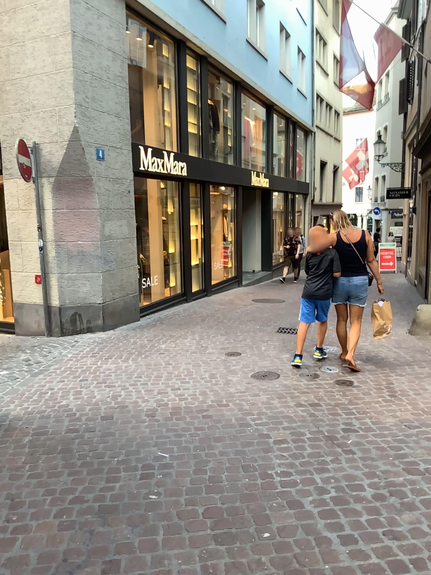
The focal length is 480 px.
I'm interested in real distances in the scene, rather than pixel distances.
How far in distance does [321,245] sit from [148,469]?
115 inches

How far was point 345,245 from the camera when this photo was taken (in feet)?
15.8

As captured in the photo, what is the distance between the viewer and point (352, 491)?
98.7 inches

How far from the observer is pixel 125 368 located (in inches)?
195

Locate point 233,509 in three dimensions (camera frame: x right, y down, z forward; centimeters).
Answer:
(9, 113, 236)

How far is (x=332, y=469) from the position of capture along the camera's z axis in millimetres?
2754

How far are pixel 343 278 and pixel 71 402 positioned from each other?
2.83 m

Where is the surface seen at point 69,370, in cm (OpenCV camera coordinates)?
(-148, 91, 489)

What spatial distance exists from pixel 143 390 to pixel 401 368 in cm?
258

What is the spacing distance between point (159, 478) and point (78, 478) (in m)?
0.46

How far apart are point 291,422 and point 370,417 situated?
594 millimetres

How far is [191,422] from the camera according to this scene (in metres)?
3.51

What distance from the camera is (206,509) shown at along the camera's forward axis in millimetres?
2359

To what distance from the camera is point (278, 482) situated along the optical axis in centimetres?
261

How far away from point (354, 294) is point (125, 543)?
3.44 meters

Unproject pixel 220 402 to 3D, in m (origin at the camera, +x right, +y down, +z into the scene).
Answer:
(0.04, 1.00, 3.95)

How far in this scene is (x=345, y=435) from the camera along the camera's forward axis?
322cm

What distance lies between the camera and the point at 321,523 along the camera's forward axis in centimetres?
224
